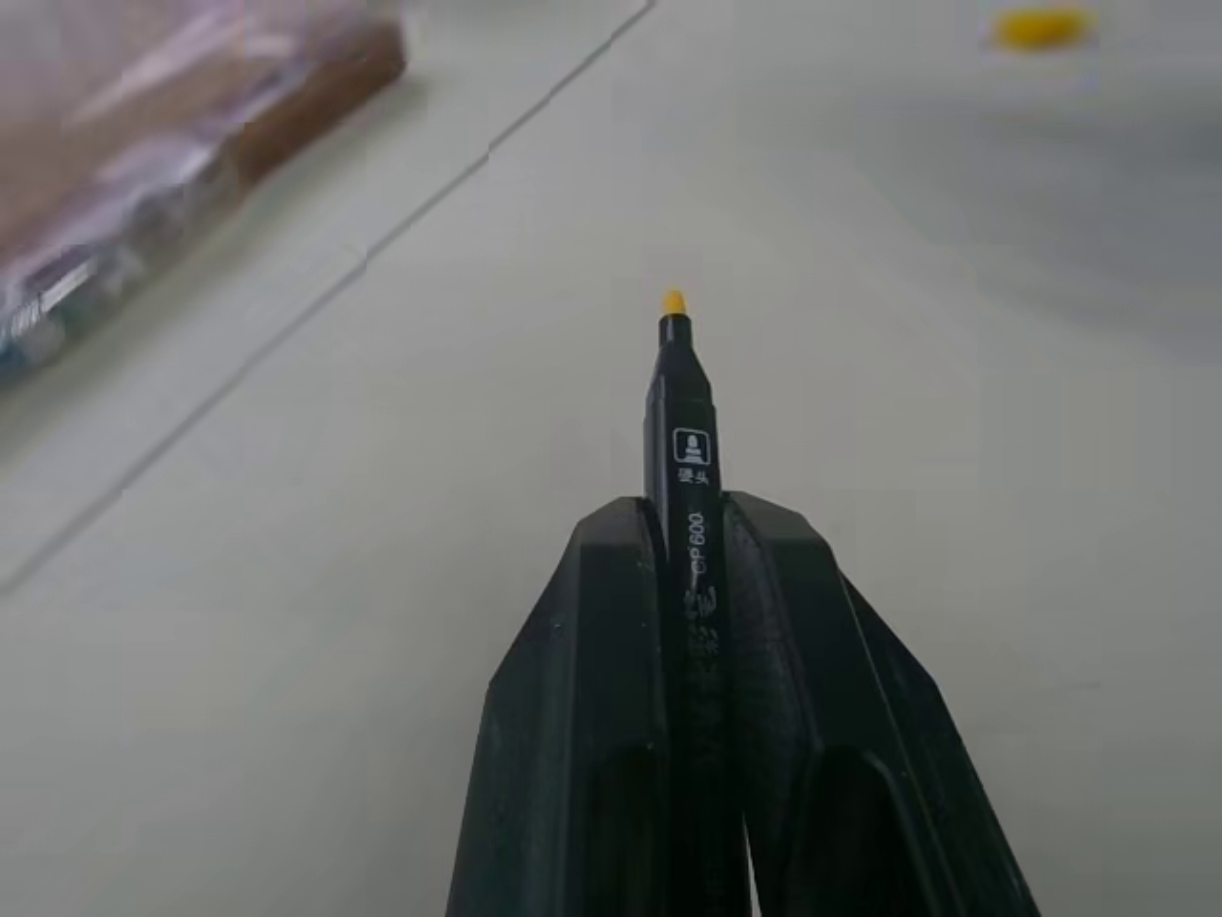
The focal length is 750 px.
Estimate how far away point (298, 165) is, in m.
0.20
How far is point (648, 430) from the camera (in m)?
0.10
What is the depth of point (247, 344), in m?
0.16
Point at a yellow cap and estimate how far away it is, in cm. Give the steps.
Location: (1037, 27)
Edge pixels: (995, 28), (1093, 28)
Size in the image = 1093 - 995 = 98 px
Physical size ≈ 3.6 cm
Depth = focal length * physical size / size in the image = 750 * 3.6 / 98 = 27.6 cm
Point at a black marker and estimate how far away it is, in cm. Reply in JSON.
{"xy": [680, 419], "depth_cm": 9.9}
